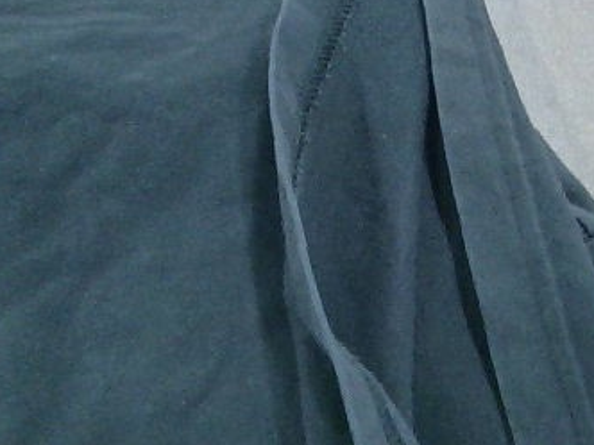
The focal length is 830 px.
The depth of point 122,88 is 0.269 metres.
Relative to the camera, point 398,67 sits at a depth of 0.260 metres.
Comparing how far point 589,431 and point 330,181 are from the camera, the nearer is point 589,431.
